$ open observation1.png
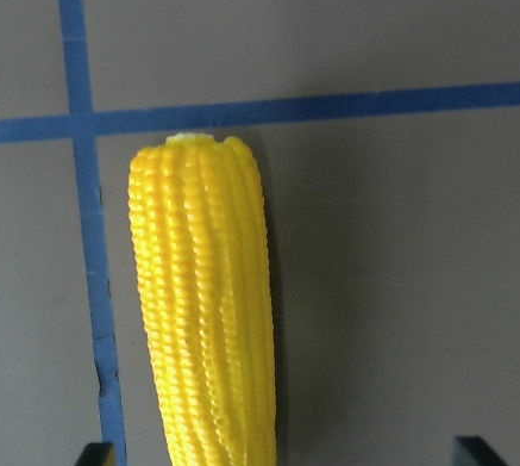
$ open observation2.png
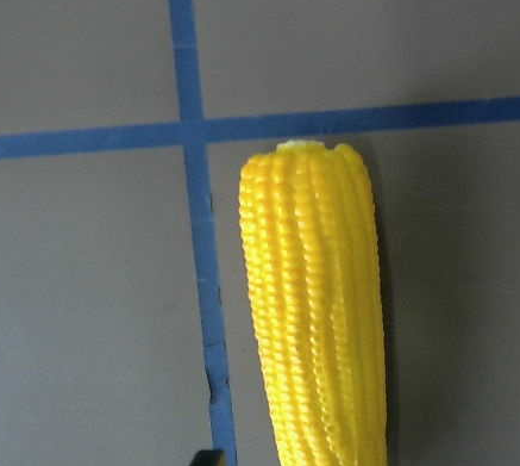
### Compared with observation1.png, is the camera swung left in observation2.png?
yes

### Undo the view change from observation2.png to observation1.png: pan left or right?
left

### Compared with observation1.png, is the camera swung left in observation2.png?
yes

